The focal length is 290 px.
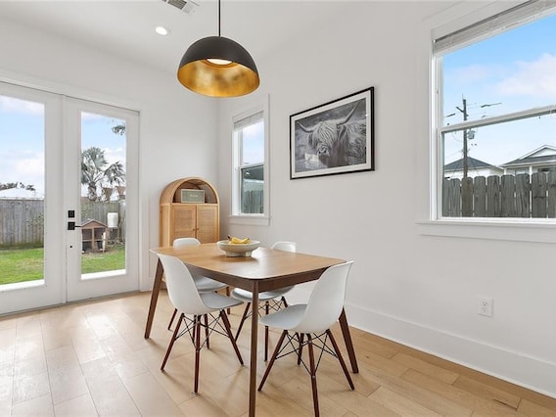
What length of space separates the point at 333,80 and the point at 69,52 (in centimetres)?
301

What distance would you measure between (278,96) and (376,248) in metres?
2.18

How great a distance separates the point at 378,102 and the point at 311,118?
30.5 inches

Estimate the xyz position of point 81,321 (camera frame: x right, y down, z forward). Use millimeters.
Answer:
(-1907, 1097, 2782)

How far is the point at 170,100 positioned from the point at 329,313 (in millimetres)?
3728

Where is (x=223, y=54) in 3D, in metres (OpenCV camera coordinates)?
(-0.32, -0.91, 1.71)

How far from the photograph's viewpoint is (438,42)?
2.27m

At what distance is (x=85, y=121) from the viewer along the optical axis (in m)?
3.45

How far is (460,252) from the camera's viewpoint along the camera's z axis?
2140 millimetres

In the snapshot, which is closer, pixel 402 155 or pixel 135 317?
pixel 402 155

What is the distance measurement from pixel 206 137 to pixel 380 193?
293 cm

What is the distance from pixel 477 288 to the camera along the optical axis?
2065mm

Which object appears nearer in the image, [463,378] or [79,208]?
[463,378]

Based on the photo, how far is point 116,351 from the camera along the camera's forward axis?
221 centimetres

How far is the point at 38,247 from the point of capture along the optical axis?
314cm

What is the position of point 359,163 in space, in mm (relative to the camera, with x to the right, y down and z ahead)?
(768, -420, 2736)

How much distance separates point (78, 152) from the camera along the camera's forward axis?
3.37 metres

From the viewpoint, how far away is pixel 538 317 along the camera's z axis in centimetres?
184

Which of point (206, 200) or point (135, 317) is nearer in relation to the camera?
point (135, 317)

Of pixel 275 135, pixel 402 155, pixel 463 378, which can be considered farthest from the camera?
pixel 275 135

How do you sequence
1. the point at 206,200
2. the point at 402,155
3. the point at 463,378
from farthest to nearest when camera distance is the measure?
the point at 206,200 → the point at 402,155 → the point at 463,378

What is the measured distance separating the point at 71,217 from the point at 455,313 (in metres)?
3.94

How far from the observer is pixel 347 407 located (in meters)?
1.63
